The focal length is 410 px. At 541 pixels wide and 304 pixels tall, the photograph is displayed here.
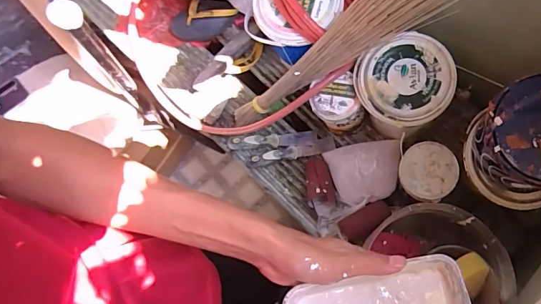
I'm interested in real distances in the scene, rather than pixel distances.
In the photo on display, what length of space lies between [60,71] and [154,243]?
832 millimetres

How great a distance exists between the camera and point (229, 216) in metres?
0.393

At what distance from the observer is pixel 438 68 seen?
710mm

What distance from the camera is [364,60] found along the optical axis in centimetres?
75.8

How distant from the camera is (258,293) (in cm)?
111.0

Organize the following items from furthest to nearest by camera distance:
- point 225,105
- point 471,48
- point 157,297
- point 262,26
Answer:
1. point 225,105
2. point 262,26
3. point 471,48
4. point 157,297

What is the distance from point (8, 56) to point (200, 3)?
50.9cm

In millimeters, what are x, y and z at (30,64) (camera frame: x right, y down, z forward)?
(-600, -231, 1203)

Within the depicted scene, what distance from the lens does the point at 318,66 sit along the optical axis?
0.766m

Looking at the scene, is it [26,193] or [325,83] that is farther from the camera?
[325,83]

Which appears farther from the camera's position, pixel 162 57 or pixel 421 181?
pixel 162 57

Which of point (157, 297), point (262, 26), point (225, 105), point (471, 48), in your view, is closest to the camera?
point (157, 297)

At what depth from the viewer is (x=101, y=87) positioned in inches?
44.31

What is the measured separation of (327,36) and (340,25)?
0.034 m

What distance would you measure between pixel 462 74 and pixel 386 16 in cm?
29.3

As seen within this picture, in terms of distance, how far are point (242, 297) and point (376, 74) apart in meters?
0.690

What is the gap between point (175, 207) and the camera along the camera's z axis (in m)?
0.394

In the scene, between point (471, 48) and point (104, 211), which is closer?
point (104, 211)

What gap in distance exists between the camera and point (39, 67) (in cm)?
115.0

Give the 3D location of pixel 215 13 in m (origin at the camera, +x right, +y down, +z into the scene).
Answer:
(-0.122, -0.333, 1.016)

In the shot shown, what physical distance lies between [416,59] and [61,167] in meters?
0.586

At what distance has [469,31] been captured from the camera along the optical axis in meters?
0.673

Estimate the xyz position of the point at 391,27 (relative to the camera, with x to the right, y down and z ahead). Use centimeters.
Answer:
(20.7, -21.3, 66.5)
